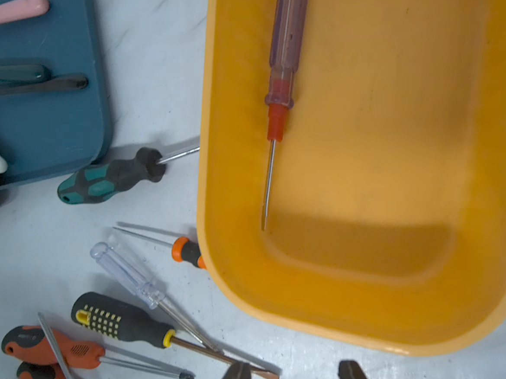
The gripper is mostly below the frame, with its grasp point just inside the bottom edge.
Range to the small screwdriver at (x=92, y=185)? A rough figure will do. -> 236 mm
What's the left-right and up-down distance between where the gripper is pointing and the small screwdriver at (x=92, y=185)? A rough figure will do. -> 164 mm to the left, then 0 mm up
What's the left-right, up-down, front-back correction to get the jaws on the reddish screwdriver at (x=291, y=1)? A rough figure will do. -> 2 mm to the left, then 117 mm up, then 160 mm forward
